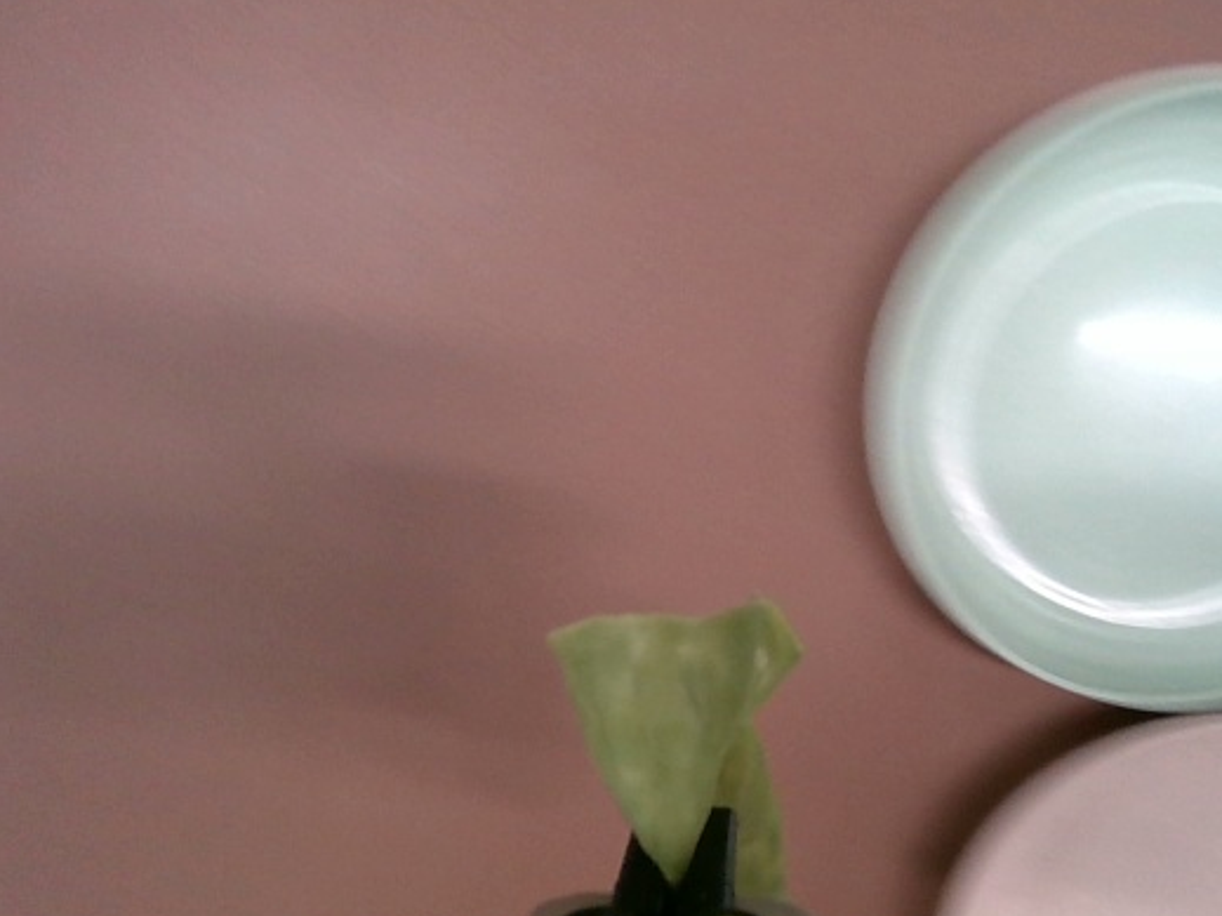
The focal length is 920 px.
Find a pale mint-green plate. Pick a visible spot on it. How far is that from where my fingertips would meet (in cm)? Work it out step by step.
Where the fingertips would meet: at (684, 887), depth: about 16.4 cm
Pale mint-green plate: at (1176, 396), depth: about 30.0 cm
Forward = object depth - fingertip depth = 30.0 - 16.4 = 13.6 cm
Right of the fingertips: about 15.4 cm
Down from the fingertips: about -11.0 cm
Total distance = sqrt(forward^2 + right^2 + down^2) = sqrt(13.6^2 + 15.4^2 + (-11.0)^2) = 23.3 cm
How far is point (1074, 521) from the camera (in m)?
0.309
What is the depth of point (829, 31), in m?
0.289
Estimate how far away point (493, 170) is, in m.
0.304
